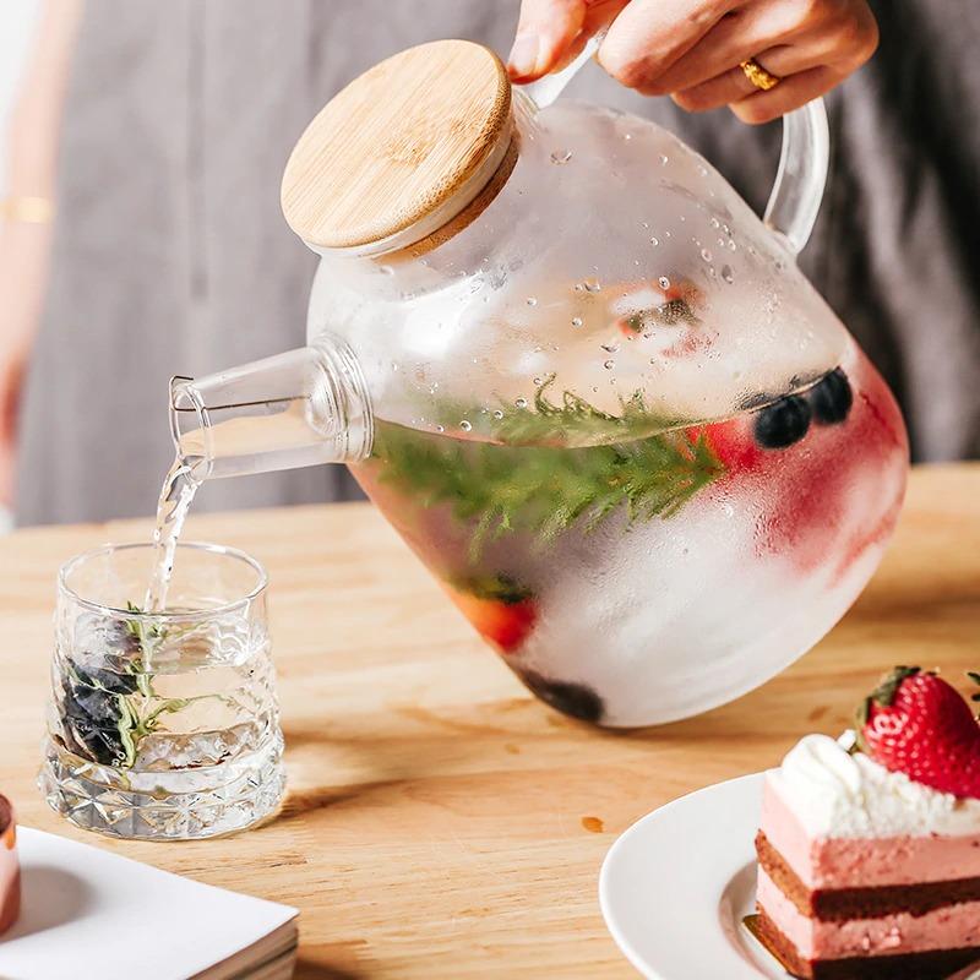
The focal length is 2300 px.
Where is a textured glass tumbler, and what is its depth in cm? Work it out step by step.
Location: (163, 696)
Endpoints: (151, 546), (165, 838)
Span in pixels = sqrt((165 - 151)**2 + (838 - 546)**2) = 292 px
Physical span ~ 8.6 cm
Depth = focal length * physical span / span in pixels = 2300 * 8.6 / 292 = 67.7 cm
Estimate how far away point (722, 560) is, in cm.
70.3
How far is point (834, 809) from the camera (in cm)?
60.7
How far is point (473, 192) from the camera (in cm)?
66.3
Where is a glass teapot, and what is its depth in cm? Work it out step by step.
Location: (576, 384)
Endpoints: (306, 132), (833, 622)
Span in pixels = sqrt((833 - 306)**2 + (622 - 132)**2) = 720 px
Physical span ~ 21.7 cm
Depth = focal length * physical span / span in pixels = 2300 * 21.7 / 720 = 69.3 cm
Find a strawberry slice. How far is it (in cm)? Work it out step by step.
Location: (496, 609)
Endpoints: (444, 583), (529, 631)
Span in pixels = sqrt((529 - 444)**2 + (631 - 583)**2) = 98 px
Physical span ~ 3.1 cm
Depth = focal length * physical span / span in pixels = 2300 * 3.1 / 98 = 72.8 cm
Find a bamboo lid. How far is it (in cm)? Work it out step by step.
Location: (399, 148)
Endpoints: (294, 229), (502, 67)
Span in pixels = sqrt((502 - 294)**2 + (229 - 67)**2) = 264 px
Physical span ~ 7.8 cm
Depth = focal length * physical span / span in pixels = 2300 * 7.8 / 264 = 68.0 cm
